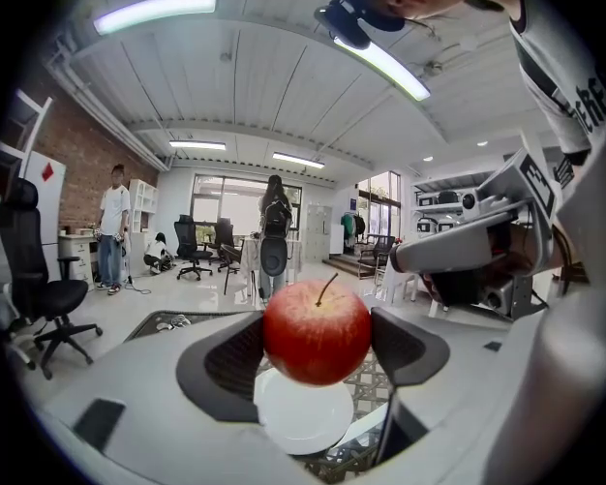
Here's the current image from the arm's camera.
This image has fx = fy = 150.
Which has the larger distance to the camera, the surface at (271, 198) or the surface at (294, 232)?
=> the surface at (294, 232)
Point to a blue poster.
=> not in this picture
Measure the straight-line distance from the surface at (206, 232) to the surface at (226, 203).
=> 0.96 m
